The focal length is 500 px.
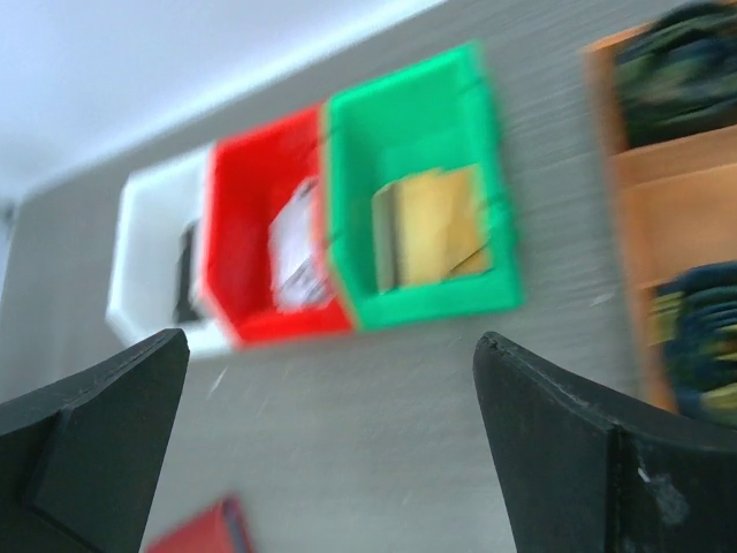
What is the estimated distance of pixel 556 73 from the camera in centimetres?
40.5

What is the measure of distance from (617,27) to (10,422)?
17.91 inches

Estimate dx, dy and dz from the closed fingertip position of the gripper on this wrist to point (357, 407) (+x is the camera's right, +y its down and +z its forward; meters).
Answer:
(0.004, 0.085, 0.251)

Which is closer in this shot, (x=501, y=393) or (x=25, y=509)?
(x=25, y=509)

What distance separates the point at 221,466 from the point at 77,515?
38.9 centimetres

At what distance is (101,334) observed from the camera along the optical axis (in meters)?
0.57

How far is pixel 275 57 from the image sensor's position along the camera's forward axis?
1.786 feet

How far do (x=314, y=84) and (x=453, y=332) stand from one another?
1.006 ft

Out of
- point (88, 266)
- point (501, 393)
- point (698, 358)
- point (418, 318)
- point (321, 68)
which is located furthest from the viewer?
point (88, 266)

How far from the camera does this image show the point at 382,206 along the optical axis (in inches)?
16.71

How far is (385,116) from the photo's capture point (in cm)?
40.8

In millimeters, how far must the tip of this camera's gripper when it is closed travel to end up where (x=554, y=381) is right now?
68

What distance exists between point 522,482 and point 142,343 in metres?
0.10

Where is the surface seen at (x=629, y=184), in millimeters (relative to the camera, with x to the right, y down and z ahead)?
(170, -60, 336)

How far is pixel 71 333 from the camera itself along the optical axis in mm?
596

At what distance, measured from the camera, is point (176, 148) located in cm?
59.9

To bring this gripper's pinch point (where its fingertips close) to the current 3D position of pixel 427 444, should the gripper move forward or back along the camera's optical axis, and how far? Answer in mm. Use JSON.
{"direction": "forward", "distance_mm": 219}

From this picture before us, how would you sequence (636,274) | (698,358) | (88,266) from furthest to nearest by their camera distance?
(88,266), (636,274), (698,358)

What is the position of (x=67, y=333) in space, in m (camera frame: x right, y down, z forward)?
(-0.379, 0.072, 0.599)

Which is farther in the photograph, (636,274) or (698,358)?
(636,274)

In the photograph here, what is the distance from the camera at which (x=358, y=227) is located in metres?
0.38

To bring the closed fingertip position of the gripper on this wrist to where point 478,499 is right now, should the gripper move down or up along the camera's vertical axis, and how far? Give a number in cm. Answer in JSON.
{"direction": "down", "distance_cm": 13.2}

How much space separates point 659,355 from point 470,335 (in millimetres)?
129

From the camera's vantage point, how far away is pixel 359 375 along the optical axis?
0.41 m

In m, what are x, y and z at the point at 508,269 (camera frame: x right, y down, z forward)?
(0.088, -0.005, 0.323)

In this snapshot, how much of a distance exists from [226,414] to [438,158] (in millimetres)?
298

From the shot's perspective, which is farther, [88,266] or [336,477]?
[88,266]
